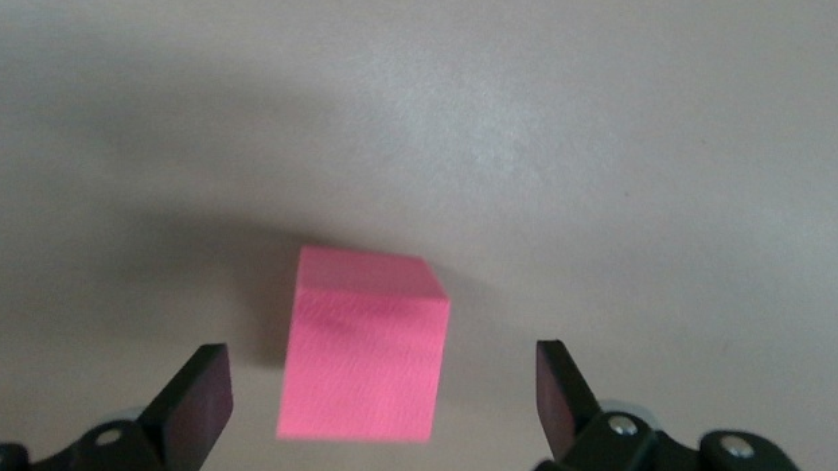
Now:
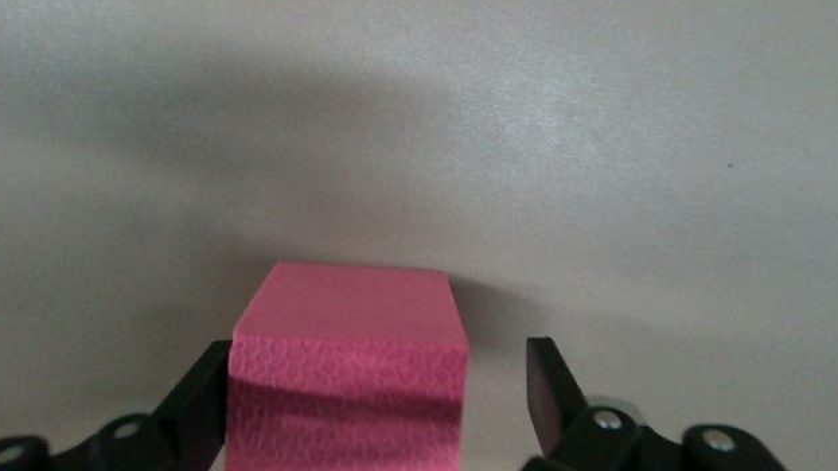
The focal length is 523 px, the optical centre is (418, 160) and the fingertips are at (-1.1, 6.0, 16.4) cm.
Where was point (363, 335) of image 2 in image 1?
[382, 293]
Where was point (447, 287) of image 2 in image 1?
[431, 270]
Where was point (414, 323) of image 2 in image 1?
[414, 289]
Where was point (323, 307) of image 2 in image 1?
[349, 276]
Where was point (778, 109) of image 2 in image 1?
[659, 157]
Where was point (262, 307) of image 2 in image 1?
[311, 273]
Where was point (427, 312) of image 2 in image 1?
[421, 284]
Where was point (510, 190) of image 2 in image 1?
[477, 202]
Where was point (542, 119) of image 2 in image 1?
[503, 153]
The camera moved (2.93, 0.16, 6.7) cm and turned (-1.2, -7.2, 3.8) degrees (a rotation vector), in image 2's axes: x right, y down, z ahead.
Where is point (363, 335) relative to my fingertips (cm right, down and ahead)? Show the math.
Same point in image 1: (382, 293)
Lens distortion: small
With the camera's turn undone = (382, 293) rotated by (1.2, 7.2, -3.8) degrees = (456, 281)
Shift in x = 456 - 363 = 93 px
Pixels from centre = 456 - 418 = 38 px
Depth = (focal length · move right - pixels from centre · move ahead) / shift = (523 · 2.93 - 38 · 6.7) / 93 = (1532.39 - 254.6) / 93 = 1277.79 / 93 = 13.7 cm
Right of the camera = (x - centre x) · depth / focal length = (363 - 418) · 13.7 / 523 = -1.4 cm
Down from the camera = (y - centre y) · depth / focal length = (335 - 160) · 13.7 / 523 = 4.6 cm
Offset = (right, down, depth) - fingertips = (-1.4, 4.6, 13.7) - (-1.1, 6.0, 16.4) = (-0.3, -1.4, -2.7) cm
Would closing now pinch that exact spot? maybe
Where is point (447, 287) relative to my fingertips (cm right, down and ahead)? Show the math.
Same point in image 1: (431, 270)
Lens distortion: small
With the camera's turn undone = (431, 270) rotated by (1.2, 7.2, -3.8) degrees = (504, 257)
Shift in x = 504 - 447 = 57 px
Pixels from centre = 504 - 418 = 86 px
Depth = (focal length · move right - pixels from centre · move ahead) / shift = (523 · 2.93 - 86 · 6.7) / 57 = (1532.39 - 576.2) / 57 = 956.19 / 57 = 16.8 cm
Right of the camera = (x - centre x) · depth / focal length = (447 - 418) · 16.8 / 523 = 0.9 cm
Down from the camera = (y - centre y) · depth / focal length = (287 - 160) · 16.8 / 523 = 4.1 cm
Offset = (right, down, depth) - fingertips = (0.9, 4.1, 16.8) - (-1.1, 6.0, 16.4) = (2.0, -1.9, 0.4) cm
Would closing now pinch that exact spot? no
